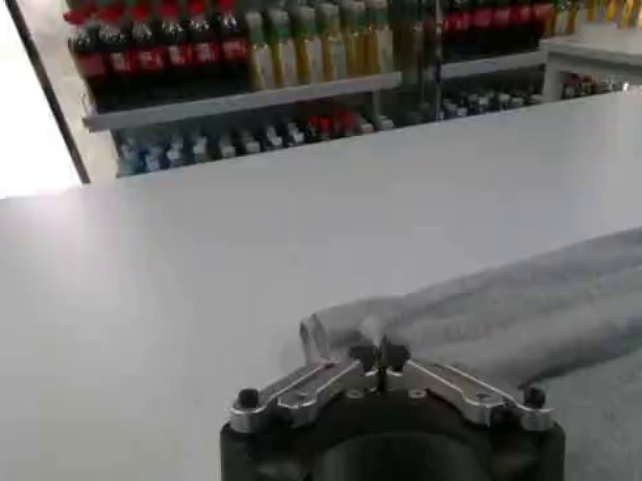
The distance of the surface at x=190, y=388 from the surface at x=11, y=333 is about 14.8 centimeters.
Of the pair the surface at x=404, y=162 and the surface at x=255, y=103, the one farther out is the surface at x=255, y=103.
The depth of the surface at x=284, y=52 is 121.4 centimeters.
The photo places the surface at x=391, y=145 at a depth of 53.1 centimeters.
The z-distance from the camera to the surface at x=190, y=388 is 23.3 centimeters.
